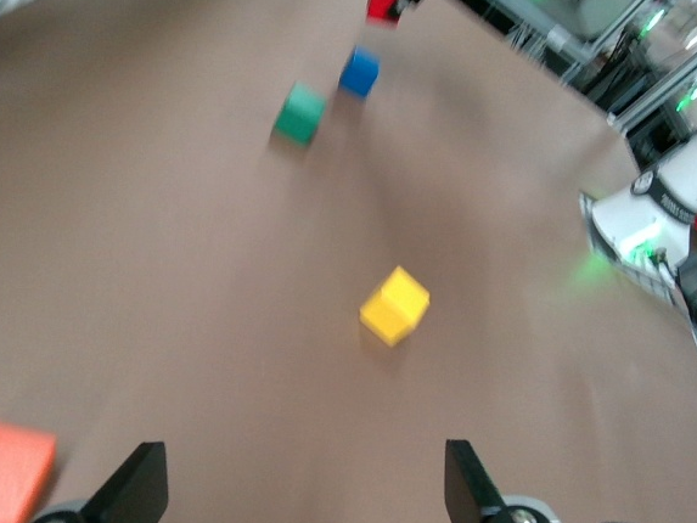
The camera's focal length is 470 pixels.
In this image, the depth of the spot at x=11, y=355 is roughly 13.4 inches.
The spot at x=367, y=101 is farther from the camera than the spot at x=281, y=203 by 9.9 inches.
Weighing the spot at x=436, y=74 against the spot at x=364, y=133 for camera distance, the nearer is the spot at x=364, y=133.
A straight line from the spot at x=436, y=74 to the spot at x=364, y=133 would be 15.3 inches long.
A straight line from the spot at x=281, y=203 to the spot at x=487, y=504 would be 19.4 inches long.
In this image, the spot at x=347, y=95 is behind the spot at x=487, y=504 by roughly 27.2 inches.
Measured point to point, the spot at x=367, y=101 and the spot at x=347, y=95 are 1.7 inches apart.
